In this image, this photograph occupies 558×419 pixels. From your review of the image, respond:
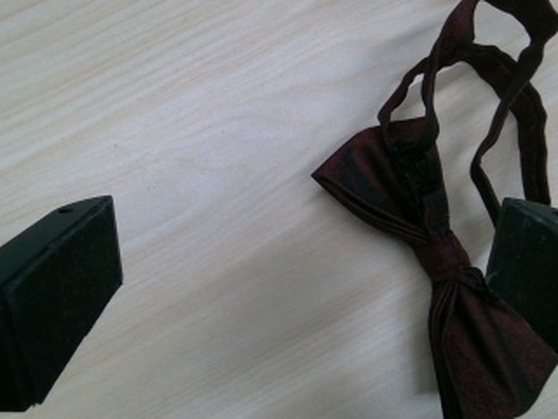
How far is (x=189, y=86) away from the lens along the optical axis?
18.1 centimetres

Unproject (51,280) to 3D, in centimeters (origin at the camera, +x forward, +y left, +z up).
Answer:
(6.7, 4.1, -1.3)

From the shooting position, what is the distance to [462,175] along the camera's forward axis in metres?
0.167

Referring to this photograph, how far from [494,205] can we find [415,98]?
0.193ft

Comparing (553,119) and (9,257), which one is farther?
(553,119)

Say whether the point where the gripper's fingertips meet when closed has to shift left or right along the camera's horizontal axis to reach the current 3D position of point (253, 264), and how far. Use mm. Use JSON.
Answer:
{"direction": "left", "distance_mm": 20}

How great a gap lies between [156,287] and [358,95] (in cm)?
12.6

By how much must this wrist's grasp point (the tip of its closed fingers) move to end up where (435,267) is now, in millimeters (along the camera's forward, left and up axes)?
(36, -52, -21)

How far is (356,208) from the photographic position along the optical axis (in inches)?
6.04

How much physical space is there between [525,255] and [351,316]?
8.8 cm

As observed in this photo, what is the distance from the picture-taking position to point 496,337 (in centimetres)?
14.0

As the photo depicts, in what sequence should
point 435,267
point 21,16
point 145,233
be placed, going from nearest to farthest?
point 435,267
point 145,233
point 21,16

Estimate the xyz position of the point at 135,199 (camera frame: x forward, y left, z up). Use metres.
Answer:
(0.173, 0.066, 0.004)

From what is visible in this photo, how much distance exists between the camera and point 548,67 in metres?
0.174

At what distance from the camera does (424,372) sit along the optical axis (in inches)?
6.08

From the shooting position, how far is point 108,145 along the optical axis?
0.178 meters

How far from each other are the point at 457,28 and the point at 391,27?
5.3 cm

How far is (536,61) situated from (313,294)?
0.138 m

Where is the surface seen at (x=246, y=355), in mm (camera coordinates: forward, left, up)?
(159, 14, -61)

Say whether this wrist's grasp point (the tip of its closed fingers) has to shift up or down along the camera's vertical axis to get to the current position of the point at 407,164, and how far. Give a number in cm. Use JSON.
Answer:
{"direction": "up", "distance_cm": 1.9}

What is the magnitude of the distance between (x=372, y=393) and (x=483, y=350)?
0.153ft

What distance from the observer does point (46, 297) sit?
0.216 feet

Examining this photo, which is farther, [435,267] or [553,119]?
[553,119]

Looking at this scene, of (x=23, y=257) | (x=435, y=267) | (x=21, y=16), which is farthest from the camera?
(x=21, y=16)

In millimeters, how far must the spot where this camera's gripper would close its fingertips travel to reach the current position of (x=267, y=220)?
58

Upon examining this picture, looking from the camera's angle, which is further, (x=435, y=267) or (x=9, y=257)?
(x=435, y=267)

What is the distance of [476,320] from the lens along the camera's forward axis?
0.141 meters
